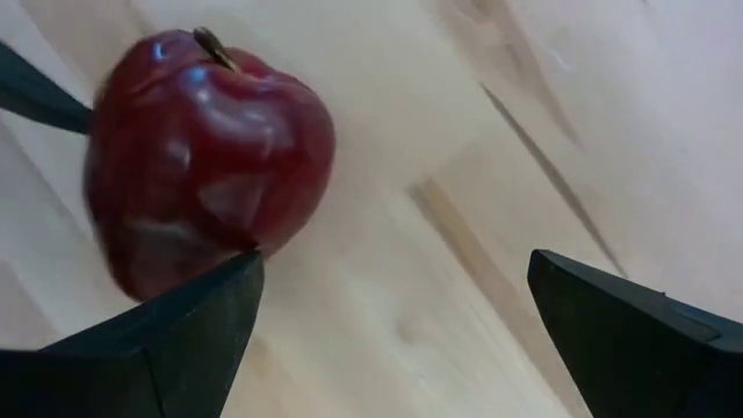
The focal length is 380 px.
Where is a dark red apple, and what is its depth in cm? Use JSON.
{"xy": [213, 149], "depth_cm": 9.3}
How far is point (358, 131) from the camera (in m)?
0.145
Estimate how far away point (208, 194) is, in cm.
9.6
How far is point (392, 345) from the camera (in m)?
0.154
